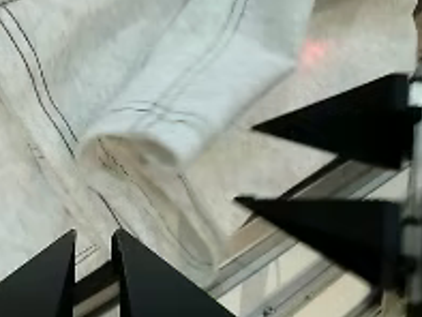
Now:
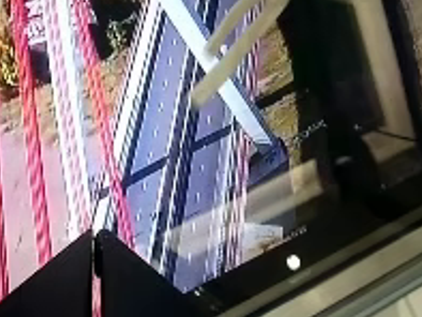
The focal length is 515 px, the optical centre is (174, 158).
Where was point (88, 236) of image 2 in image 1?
on the gripper
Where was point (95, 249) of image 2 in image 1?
on the gripper
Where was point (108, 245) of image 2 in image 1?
on the gripper
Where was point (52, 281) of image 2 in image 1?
on the gripper
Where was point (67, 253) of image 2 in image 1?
on the gripper
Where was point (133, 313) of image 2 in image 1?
on the gripper
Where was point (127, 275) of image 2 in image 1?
on the gripper
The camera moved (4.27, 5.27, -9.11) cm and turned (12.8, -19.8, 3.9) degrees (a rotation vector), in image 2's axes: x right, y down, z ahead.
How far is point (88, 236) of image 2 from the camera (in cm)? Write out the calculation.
In image 1: it moves with the camera, so can't triangulate
Depth by eye ≈ 15.3 cm
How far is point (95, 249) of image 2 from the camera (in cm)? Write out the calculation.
In image 1: it moves with the camera, so can't triangulate
Depth by eye ≈ 14.4 cm
